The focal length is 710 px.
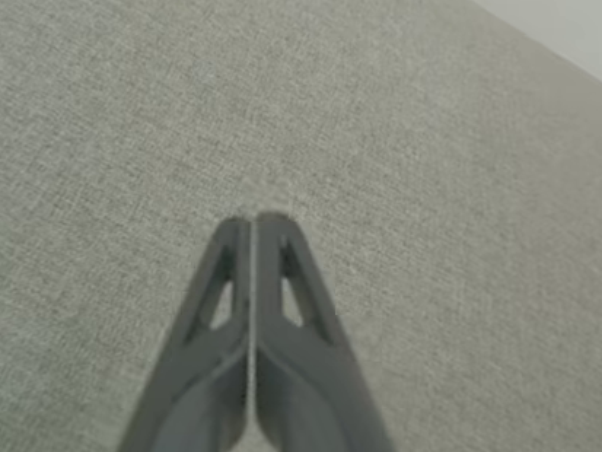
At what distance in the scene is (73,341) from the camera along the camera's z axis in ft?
0.537

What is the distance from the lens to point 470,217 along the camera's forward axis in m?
0.262

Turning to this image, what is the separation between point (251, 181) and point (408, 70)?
0.400 feet

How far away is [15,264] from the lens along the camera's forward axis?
16.6 cm

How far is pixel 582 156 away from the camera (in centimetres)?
34.5

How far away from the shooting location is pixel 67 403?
0.156 meters

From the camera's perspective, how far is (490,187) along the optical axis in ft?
0.926

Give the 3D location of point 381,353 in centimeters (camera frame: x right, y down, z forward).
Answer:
(2.2, 3.6, 20.5)

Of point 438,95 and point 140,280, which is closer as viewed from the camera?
point 140,280

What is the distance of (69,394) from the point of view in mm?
157

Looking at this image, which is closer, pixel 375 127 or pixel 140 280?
pixel 140 280

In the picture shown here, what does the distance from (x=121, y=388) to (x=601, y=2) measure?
58.8cm

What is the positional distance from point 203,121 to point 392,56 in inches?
4.70

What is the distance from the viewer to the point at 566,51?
0.649m

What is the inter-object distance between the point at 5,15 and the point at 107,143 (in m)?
0.056

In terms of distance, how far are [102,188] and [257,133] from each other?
0.061 meters

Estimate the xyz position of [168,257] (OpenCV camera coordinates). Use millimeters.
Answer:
(-36, 8, 188)

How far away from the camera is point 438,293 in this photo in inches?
9.01

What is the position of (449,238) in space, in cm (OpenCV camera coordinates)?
(5.1, 0.4, 24.9)

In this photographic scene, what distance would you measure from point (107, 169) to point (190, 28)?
79mm
